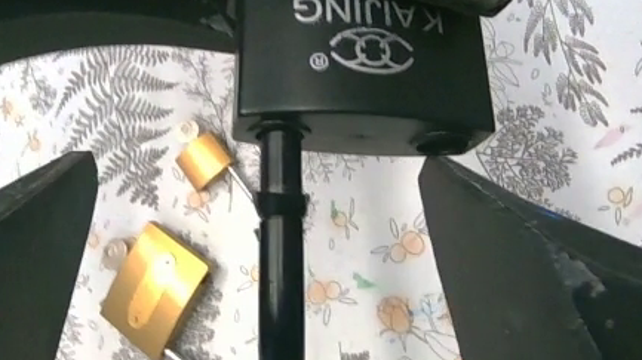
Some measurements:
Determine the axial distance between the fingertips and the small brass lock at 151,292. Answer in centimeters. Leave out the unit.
4.9
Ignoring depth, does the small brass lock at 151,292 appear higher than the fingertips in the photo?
no
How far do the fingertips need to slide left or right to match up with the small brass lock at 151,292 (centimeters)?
left: 6.5
